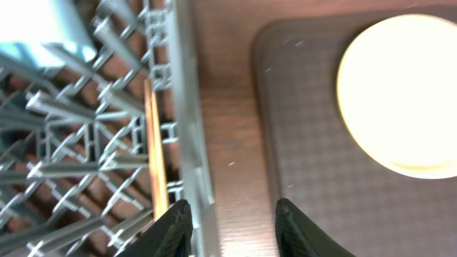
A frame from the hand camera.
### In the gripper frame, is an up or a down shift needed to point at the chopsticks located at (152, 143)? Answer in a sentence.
For pointing at the chopsticks located at (152, 143), the required vertical shift in the tool frame is down.

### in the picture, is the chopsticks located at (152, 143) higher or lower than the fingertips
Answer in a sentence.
In the picture, the chopsticks located at (152, 143) appears higher than the fingertips.

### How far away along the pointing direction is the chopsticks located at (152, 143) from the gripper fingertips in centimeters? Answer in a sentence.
The gripper's remaining advance to be level with the chopsticks located at (152, 143) is 13.9 centimeters.

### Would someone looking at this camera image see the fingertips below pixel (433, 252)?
No.

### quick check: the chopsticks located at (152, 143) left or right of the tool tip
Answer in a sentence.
With the gripper as reference, the chopsticks located at (152, 143) sit to the left.

